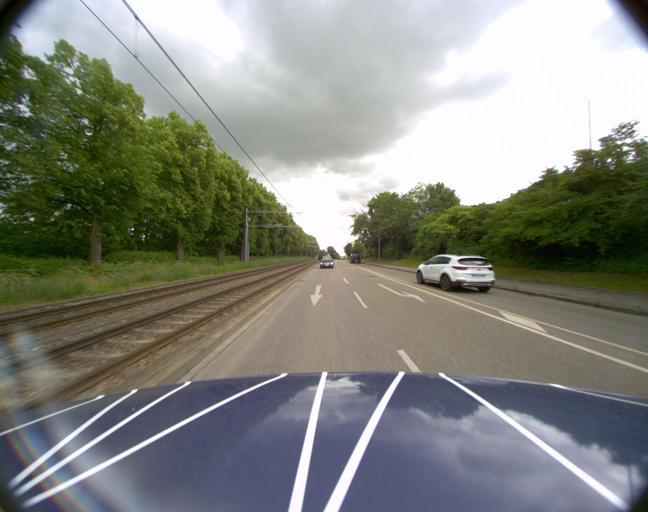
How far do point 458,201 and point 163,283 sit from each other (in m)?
44.8

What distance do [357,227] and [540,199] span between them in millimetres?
42104

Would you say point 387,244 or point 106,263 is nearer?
point 106,263

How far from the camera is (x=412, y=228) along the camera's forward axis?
38.3 metres

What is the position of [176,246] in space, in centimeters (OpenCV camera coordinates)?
(-1363, -112, 2084)

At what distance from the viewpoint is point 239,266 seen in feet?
83.2

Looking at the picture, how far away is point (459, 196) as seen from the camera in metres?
44.5

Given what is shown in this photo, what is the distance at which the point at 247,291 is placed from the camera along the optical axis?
1226 cm

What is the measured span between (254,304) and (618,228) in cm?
1579

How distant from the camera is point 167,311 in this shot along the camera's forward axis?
7.64 meters

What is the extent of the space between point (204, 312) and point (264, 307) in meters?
2.33

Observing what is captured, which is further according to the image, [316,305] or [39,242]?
[39,242]

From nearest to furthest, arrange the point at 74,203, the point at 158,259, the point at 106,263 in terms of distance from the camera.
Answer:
1. the point at 74,203
2. the point at 106,263
3. the point at 158,259

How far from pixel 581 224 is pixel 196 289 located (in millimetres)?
19542

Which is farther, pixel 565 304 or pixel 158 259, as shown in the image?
pixel 158 259

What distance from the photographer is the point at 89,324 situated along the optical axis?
249 inches

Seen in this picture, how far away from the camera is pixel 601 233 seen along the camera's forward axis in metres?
10.5

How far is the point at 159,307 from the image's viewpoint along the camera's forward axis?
8273 millimetres

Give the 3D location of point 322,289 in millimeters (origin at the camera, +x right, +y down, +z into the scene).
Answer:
(-125, 1542, 11262)

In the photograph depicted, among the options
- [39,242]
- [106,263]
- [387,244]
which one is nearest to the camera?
[39,242]

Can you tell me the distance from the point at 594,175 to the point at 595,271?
14.6 ft

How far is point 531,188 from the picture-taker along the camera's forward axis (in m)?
12.7

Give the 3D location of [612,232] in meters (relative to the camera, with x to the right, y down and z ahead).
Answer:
(13.40, -1.21, 10.63)
